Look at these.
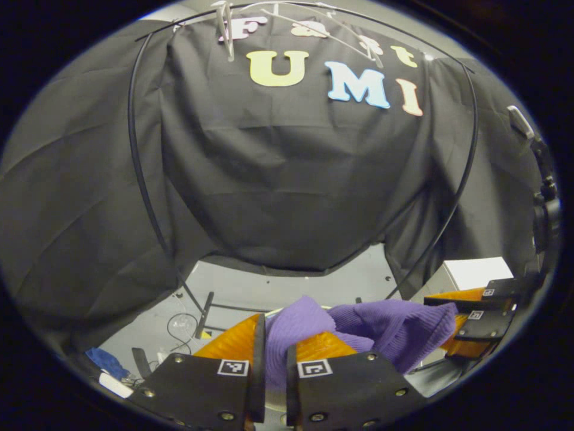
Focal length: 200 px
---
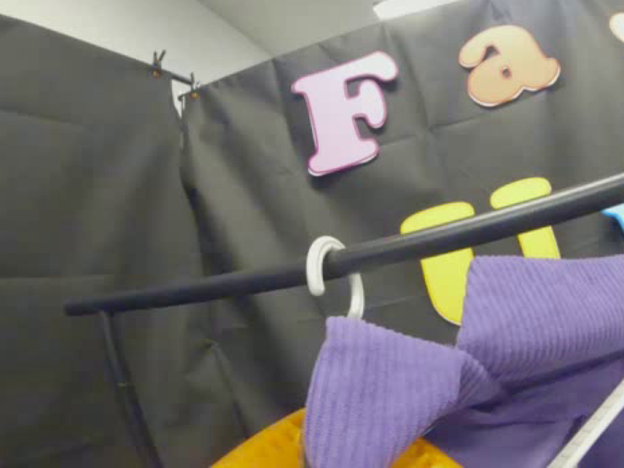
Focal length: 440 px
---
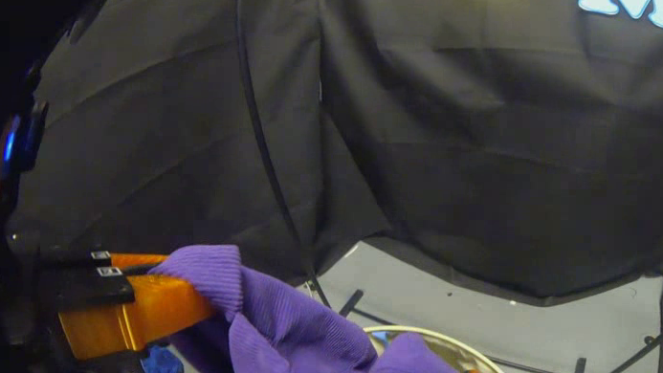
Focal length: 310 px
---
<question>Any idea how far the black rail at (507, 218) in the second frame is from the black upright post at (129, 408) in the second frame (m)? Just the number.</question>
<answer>0.339</answer>
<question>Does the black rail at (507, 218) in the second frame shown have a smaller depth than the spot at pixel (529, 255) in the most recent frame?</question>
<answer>Yes</answer>
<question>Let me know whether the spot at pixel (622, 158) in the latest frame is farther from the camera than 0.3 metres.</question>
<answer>Yes</answer>
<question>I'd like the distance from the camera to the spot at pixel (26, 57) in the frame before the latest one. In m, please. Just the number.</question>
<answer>0.784</answer>
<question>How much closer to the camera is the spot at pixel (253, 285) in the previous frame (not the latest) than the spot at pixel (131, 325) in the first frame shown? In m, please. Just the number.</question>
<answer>0.446</answer>
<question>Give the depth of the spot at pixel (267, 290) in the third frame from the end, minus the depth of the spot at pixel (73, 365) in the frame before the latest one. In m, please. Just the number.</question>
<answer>0.456</answer>
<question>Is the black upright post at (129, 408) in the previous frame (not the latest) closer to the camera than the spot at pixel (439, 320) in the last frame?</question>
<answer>Yes</answer>
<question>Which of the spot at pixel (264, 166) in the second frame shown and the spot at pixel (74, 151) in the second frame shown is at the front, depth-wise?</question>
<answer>spot at pixel (74, 151) in the second frame shown</answer>
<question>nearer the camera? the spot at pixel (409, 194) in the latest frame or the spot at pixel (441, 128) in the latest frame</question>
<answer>spot at pixel (441, 128) in the latest frame</answer>
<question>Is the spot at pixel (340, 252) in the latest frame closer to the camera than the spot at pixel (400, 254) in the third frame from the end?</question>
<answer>No</answer>
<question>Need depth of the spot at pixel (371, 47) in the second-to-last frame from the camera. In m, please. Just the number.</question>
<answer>1.013</answer>
